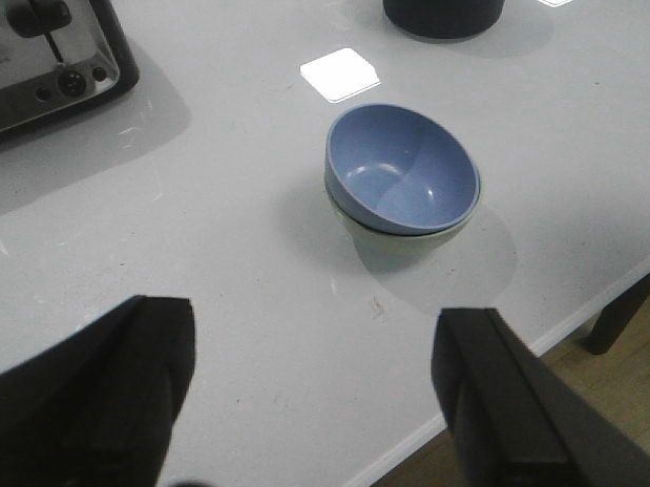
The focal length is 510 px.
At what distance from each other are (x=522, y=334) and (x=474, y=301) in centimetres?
4.3

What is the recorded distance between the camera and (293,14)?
27.73 inches

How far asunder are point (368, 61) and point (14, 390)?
2.035ft

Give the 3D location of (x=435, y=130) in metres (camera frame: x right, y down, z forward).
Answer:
(0.100, -0.102, 0.464)

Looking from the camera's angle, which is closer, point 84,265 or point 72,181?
point 84,265

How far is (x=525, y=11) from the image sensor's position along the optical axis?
0.693m

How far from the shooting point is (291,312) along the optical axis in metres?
0.426

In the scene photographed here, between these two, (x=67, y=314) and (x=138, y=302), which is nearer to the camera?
(x=138, y=302)

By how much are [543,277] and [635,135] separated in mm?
224

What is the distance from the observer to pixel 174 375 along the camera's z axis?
0.326ft

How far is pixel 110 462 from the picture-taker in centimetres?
7.2

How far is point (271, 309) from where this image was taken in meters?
0.428

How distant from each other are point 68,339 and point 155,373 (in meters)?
0.017

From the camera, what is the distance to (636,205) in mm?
488

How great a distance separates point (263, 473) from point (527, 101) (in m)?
0.473

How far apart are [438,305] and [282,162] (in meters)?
0.218

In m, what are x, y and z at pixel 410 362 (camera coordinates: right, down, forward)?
(0.065, 0.091, 0.400)

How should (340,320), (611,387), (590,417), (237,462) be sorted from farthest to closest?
1. (611,387)
2. (340,320)
3. (237,462)
4. (590,417)

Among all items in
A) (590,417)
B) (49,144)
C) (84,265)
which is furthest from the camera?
(49,144)

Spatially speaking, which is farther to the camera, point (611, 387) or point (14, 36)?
point (611, 387)

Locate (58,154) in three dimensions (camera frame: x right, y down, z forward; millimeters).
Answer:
(-283, -94, 545)

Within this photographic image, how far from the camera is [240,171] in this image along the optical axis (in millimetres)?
523

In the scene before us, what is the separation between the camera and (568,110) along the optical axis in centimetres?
57.0
